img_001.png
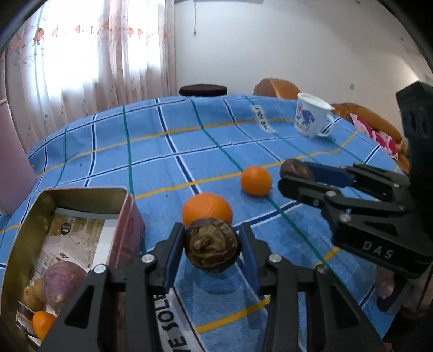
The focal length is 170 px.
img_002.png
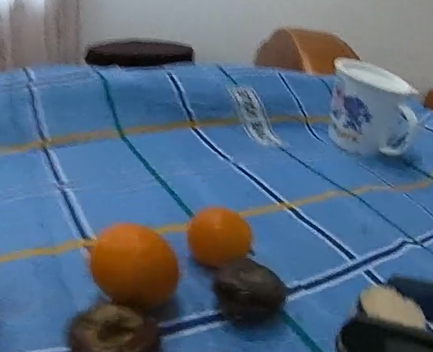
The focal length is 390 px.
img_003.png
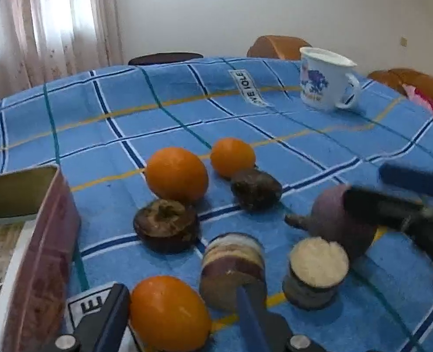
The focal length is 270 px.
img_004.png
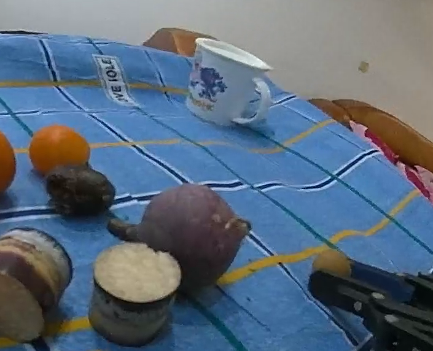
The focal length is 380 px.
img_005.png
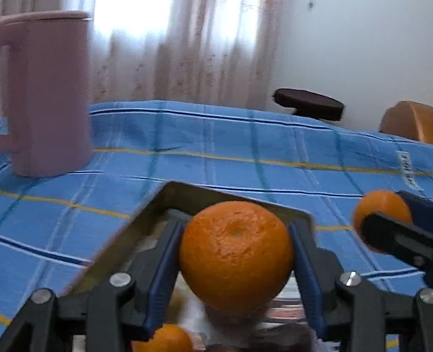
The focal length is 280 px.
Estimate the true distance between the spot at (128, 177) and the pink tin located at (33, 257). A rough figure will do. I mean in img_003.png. ~0.13 m
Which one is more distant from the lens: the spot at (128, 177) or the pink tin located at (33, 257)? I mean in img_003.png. the spot at (128, 177)
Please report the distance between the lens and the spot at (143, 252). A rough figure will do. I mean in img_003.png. ~0.16 m
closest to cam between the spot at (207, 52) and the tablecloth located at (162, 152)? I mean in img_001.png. the tablecloth located at (162, 152)
